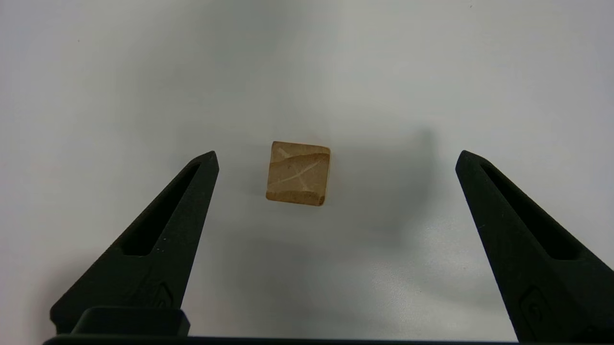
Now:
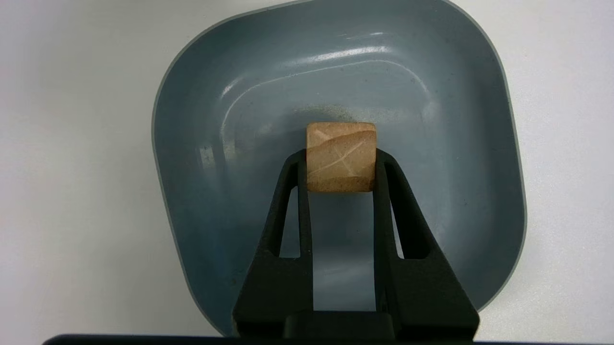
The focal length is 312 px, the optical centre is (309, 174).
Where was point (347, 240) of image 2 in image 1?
out of view
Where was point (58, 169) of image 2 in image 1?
[580, 94]
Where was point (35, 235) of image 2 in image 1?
[536, 143]
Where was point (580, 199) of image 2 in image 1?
out of view
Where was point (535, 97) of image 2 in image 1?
out of view
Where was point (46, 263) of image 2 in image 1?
[536, 170]
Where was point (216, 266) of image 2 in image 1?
out of view
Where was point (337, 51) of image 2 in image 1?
out of view
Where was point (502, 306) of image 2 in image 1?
out of view
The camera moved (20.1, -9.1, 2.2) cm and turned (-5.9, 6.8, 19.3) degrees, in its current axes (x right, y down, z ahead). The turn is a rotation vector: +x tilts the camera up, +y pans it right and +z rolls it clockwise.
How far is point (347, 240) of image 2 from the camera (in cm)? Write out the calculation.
Same point in image 1: out of view, so can't triangulate
Depth by eye ~ 14.0 cm
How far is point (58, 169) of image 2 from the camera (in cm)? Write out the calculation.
Same point in image 1: (580, 94)
Lens distortion: small
Corrected for the turn = (580, 94) rotated by (5.9, -6.8, -19.3) degrees = (488, -9)
Parallax in x = 488 - 58 = 430 px
Pixels from centre = 488 - 309 = 179 px
Depth = (focal length * move right - pixels from centre * move ahead) / parallax = (312 * 20.1 - 179 * 2.2) / 430 = (6271.2 - 393.8) / 430 = 5877.4 / 430 = 13.7 cm
